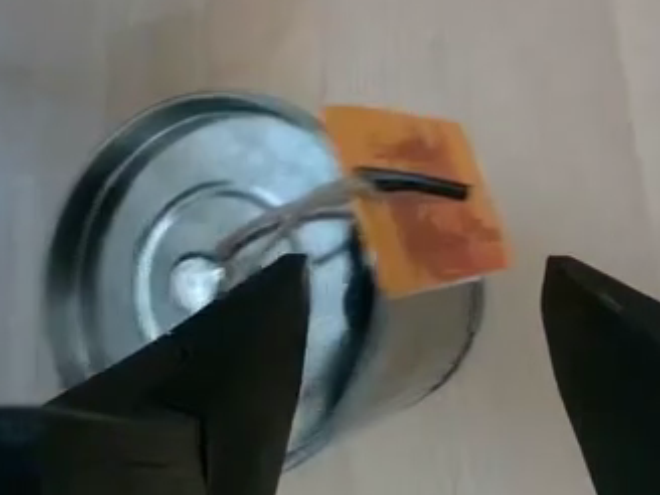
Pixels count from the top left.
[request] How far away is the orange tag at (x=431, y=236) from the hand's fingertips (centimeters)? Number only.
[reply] 0.8
